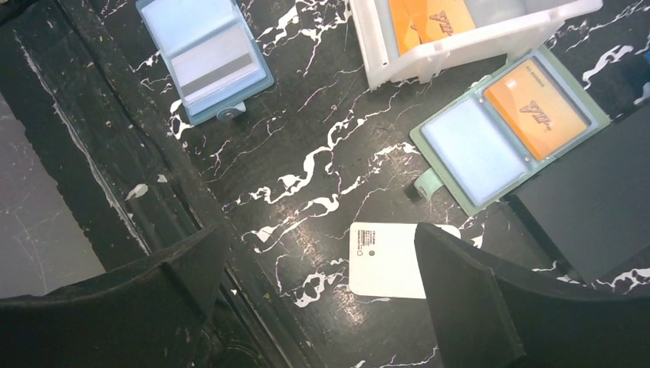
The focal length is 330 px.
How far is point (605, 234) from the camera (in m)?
0.29
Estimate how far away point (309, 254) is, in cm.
34.9
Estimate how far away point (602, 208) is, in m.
0.29
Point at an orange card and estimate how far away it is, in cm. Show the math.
Location: (543, 118)
Endpoints: (507, 74), (564, 144)
Apparent size = sqrt((564 - 507)^2 + (144 - 74)^2) = 90 px
True size: about 8.5 cm
Distance = focal length * true size / apparent size = 330 * 8.5 / 90 = 31.2 cm
